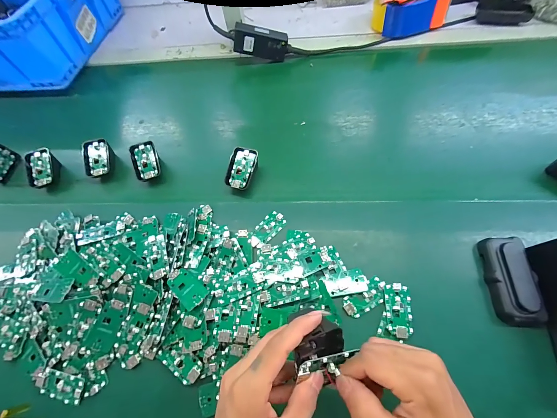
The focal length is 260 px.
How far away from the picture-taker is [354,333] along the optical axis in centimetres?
33.1

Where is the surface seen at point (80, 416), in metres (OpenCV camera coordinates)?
(-0.237, 0.249, 0.317)

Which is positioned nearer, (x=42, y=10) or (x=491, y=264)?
(x=491, y=264)

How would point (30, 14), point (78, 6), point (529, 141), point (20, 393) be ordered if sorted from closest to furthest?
point (20, 393), point (529, 141), point (30, 14), point (78, 6)

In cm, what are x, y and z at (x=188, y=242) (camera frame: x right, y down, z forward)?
(-13.0, 4.8, 38.0)

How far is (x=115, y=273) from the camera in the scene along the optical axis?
363 millimetres

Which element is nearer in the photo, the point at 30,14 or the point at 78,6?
the point at 30,14

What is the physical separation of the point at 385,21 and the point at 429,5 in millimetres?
88

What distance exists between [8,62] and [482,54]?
3.598 feet

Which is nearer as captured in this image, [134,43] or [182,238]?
[182,238]

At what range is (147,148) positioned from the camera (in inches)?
18.51

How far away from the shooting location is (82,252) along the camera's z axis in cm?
37.4

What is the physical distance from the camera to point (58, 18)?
1.924 feet

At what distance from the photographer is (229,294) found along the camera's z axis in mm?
337

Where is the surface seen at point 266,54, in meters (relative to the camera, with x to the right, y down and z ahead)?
(-0.026, -0.346, 0.591)

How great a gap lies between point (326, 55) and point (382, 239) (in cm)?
47.4

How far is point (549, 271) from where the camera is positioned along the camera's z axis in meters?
0.325

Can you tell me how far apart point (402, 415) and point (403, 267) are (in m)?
0.211

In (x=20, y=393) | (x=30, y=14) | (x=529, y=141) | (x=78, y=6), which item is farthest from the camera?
(x=78, y=6)

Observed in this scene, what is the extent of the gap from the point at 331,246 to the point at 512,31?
67.7cm

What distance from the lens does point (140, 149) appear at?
466mm

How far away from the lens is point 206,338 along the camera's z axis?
32.4cm

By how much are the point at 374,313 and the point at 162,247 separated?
302 millimetres
